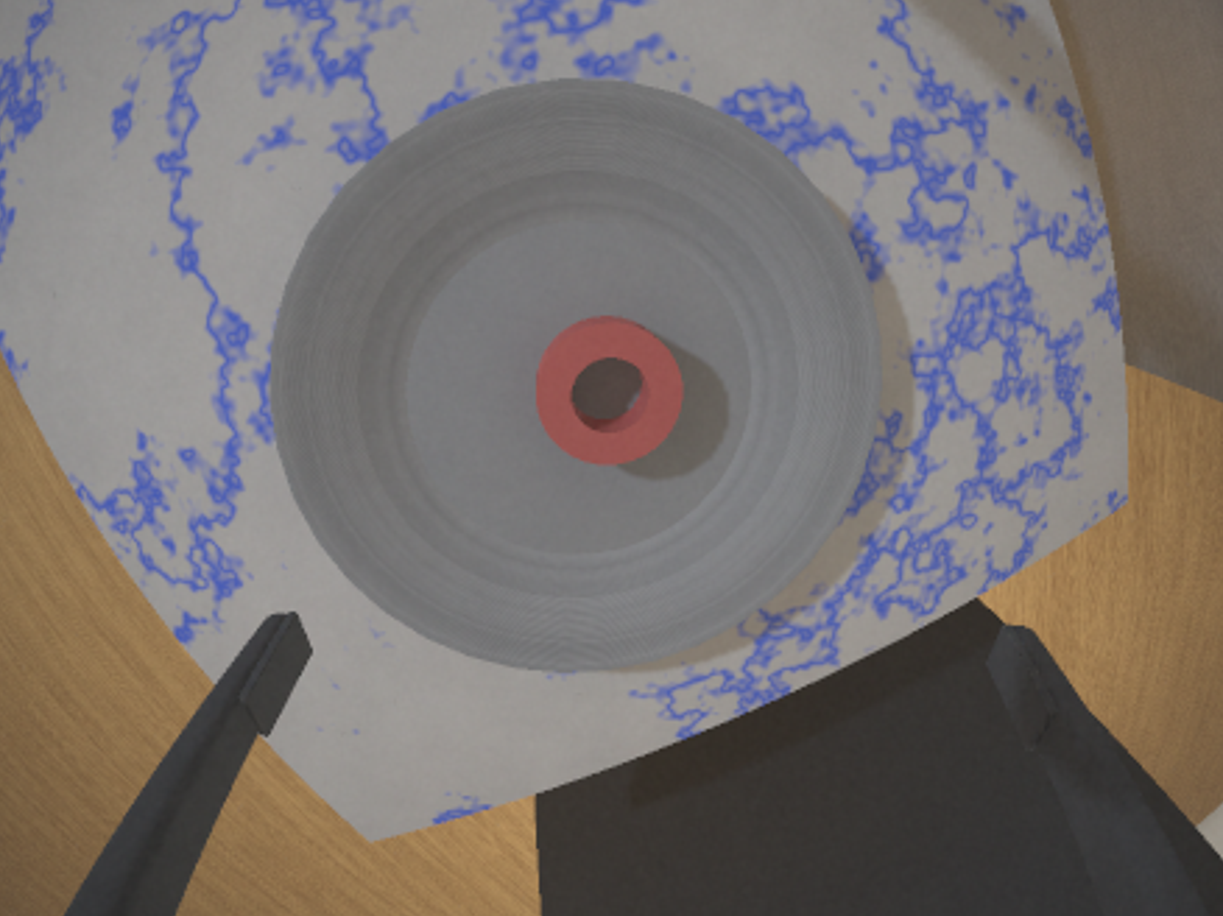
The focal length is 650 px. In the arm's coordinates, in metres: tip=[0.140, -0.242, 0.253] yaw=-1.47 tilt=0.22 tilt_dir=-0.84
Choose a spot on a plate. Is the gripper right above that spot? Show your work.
Plate: pixel (473, 322)
Where the gripper would land: (573, 365)
Offset right in the picture ≈ -0.041 m
Offset up in the picture ≈ 0.016 m
Picture right, in the arm's axes = (cos(yaw), sin(yaw)) = (cos(-1.47), sin(-1.47)) = (0.101, -0.995)
Picture up, in the arm's axes = (-sin(yaw), cos(yaw)) = (0.995, 0.101)
Move = offset right * picture right + offset up * picture up = -0.041 * (0.101, -0.995) + 0.016 * (0.995, 0.101) = (0.012, 0.042) m
Target = tip + move = (0.140, -0.242) + (0.012, 0.042) = (0.152, -0.200) m
Distance to move = sqrt(0.012^2 + 0.042^2) = 0.044 m
Lined up (within 0.02 m)? 0.044 >= 0.02, so no
